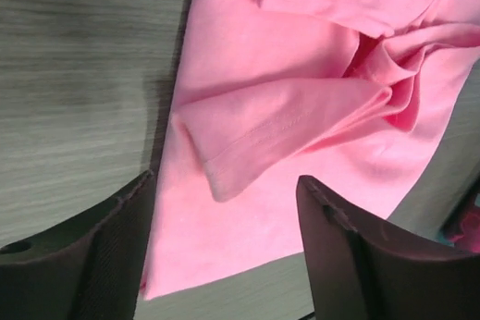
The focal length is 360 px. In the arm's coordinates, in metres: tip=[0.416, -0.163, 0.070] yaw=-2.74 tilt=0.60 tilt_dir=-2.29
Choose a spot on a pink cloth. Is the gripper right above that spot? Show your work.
Pink cloth: at (286, 94)
Where the gripper would land: (195, 142)
Offset right in the picture: about 0.056 m
Offset up in the picture: about 0.008 m
Picture right, in the arm's axes = (cos(yaw), sin(yaw)) = (cos(-2.74), sin(-2.74)) = (-0.920, -0.391)
Picture up, in the arm's axes = (-sin(yaw), cos(yaw)) = (0.391, -0.920)
Move = offset right * picture right + offset up * picture up = 0.056 * (-0.920, -0.391) + 0.008 * (0.391, -0.920) = (-0.048, -0.029) m
Target = tip + move = (0.416, -0.163) + (-0.048, -0.029) = (0.368, -0.192) m
Length of the move = sqrt((-0.048)^2 + (-0.029)^2) = 0.056 m
Lined up (within 0.02 m)? 0.056 >= 0.02, so no
